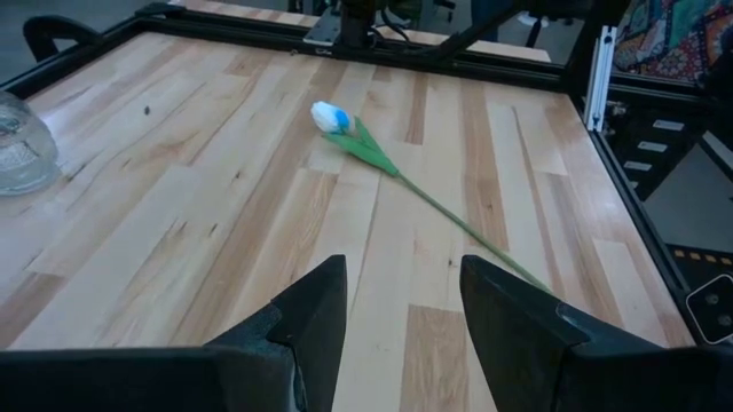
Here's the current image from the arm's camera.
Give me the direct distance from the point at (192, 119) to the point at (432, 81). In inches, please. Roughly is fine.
14in
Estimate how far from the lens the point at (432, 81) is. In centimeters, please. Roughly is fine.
59cm
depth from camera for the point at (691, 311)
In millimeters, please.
299mm
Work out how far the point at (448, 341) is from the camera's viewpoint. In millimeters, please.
279mm
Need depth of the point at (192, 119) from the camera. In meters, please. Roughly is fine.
0.45m
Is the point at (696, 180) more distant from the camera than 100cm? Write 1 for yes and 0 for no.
1
